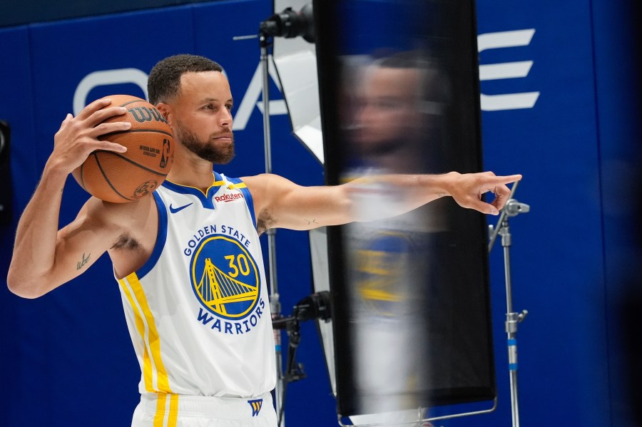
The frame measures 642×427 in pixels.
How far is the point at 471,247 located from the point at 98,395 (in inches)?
206

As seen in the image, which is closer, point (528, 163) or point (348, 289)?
point (348, 289)

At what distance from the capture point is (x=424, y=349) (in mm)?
6199

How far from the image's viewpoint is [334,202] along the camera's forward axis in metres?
5.66

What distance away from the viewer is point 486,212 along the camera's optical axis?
493cm

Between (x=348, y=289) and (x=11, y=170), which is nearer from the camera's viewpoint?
(x=348, y=289)

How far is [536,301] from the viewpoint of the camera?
903cm

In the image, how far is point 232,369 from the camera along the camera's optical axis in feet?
15.9

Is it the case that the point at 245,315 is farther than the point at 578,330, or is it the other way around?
the point at 578,330

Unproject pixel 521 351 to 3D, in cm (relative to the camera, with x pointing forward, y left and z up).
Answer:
(908, -116, -79)

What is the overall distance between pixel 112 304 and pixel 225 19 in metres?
2.14

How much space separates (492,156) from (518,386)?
135cm

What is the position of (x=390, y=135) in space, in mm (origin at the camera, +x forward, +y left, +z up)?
(5879, -259, 290)

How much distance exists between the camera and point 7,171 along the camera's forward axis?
37.4 ft

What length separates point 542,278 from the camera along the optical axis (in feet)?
29.5

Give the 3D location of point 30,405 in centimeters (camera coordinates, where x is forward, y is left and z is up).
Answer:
(1132, 209, -138)

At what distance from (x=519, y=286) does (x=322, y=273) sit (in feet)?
5.59

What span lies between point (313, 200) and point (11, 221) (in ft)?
20.4

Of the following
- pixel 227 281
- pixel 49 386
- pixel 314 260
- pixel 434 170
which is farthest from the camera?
pixel 49 386

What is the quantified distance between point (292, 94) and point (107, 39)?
3678mm

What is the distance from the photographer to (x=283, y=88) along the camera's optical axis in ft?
24.8

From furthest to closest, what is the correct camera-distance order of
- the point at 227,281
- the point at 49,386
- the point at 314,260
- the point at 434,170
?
the point at 49,386, the point at 314,260, the point at 434,170, the point at 227,281

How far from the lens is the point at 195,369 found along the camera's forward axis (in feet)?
15.7
